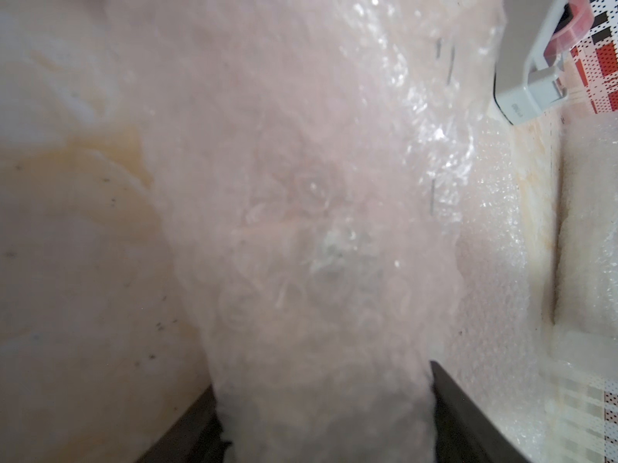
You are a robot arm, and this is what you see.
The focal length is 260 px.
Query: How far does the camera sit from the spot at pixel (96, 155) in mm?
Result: 81 mm
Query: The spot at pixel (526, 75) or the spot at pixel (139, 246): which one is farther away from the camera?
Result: The spot at pixel (526, 75)
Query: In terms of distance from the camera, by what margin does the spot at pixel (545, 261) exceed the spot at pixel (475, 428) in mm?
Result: 223 mm
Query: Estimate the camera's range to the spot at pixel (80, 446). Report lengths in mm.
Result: 80 mm
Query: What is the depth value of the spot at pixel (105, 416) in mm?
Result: 82 mm
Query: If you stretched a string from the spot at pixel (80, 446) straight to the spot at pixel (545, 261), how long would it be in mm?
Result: 401 mm
